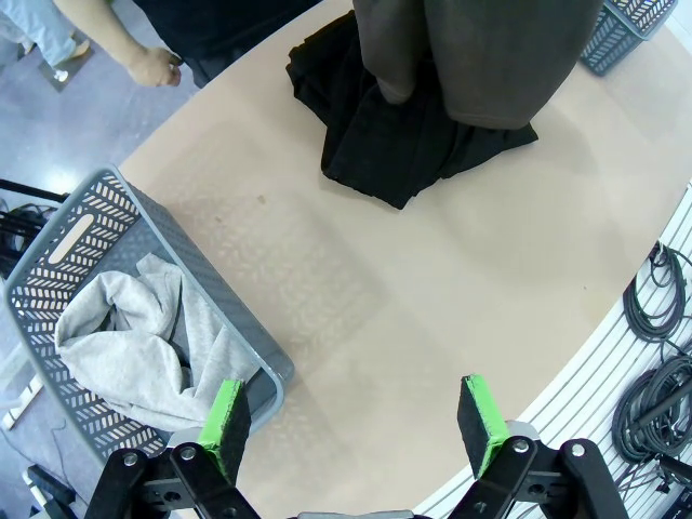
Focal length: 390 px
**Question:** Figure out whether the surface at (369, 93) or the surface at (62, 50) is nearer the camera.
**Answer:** the surface at (369, 93)

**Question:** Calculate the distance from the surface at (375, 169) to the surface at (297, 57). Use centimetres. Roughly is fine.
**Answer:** 15 centimetres

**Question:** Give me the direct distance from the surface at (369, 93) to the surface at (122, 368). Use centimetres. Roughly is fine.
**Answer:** 39 centimetres

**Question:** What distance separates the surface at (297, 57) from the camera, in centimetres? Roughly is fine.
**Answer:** 39 centimetres

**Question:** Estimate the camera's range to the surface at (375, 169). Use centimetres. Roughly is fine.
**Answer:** 40 centimetres

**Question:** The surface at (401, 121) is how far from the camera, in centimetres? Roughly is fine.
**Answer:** 39 centimetres

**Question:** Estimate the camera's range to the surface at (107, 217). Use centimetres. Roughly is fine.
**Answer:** 41 centimetres

